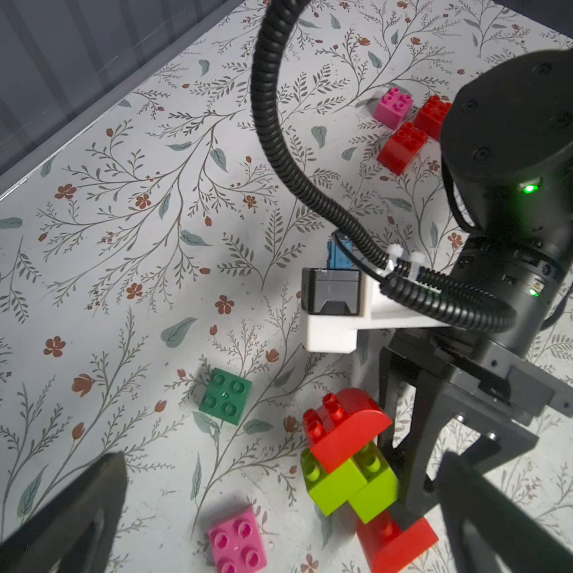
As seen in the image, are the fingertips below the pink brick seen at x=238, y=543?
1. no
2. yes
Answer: 1
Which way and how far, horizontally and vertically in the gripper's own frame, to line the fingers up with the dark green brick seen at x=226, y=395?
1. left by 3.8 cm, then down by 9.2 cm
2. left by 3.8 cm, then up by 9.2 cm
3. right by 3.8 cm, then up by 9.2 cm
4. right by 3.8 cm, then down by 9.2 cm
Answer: 1
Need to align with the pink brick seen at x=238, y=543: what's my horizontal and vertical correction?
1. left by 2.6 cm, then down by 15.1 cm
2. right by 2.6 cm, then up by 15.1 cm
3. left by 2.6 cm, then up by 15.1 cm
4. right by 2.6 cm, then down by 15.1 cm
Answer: 1
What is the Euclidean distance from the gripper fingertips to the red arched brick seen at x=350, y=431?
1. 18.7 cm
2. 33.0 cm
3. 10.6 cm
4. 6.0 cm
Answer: 3
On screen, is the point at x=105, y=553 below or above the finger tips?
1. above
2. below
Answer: 2
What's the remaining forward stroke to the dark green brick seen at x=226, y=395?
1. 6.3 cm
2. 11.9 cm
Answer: 2
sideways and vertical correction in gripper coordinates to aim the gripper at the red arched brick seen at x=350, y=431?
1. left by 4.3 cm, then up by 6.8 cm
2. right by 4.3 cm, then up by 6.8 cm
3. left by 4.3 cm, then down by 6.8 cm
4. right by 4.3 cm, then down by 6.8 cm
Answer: 4
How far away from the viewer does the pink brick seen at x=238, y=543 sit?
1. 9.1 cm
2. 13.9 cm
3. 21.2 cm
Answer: 3
